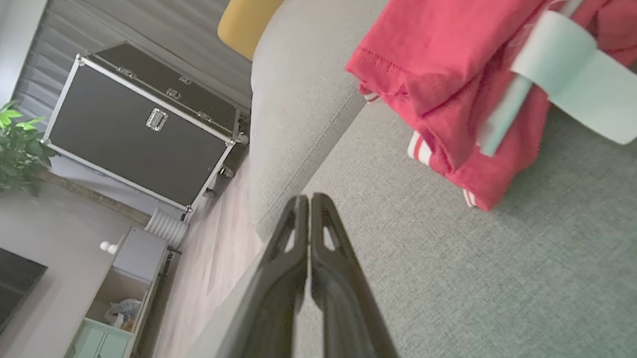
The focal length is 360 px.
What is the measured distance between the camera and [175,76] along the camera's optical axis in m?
3.090

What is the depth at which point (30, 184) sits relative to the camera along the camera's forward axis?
3.053m

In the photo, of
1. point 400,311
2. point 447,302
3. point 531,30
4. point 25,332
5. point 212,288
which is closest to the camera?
point 531,30

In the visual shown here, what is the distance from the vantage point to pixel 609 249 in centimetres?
13.2

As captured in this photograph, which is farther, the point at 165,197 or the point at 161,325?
the point at 165,197

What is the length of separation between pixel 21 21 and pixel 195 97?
172.0 centimetres

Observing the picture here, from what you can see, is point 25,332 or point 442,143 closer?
point 442,143

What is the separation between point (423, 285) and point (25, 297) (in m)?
2.946

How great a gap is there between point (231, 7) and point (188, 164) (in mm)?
1204

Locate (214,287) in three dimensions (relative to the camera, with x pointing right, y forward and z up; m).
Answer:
(-0.540, 1.840, -0.561)

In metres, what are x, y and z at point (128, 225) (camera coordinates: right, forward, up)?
(-1.860, 3.436, -0.453)

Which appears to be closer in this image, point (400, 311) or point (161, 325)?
point (400, 311)

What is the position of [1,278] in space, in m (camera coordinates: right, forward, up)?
(-2.093, 2.241, -0.659)

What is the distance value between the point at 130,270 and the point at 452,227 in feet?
9.534

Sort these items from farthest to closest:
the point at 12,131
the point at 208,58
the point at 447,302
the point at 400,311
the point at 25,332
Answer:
the point at 208,58
the point at 12,131
the point at 25,332
the point at 400,311
the point at 447,302

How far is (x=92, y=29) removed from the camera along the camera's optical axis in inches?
126.31

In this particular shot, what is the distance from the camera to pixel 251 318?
6.3 centimetres

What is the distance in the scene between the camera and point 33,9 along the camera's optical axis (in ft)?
9.672

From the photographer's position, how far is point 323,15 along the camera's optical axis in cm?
92.5

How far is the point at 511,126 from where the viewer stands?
15.8 cm

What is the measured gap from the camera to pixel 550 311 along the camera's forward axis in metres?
0.138

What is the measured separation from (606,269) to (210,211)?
2.979 meters

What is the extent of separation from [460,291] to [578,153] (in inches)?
3.17
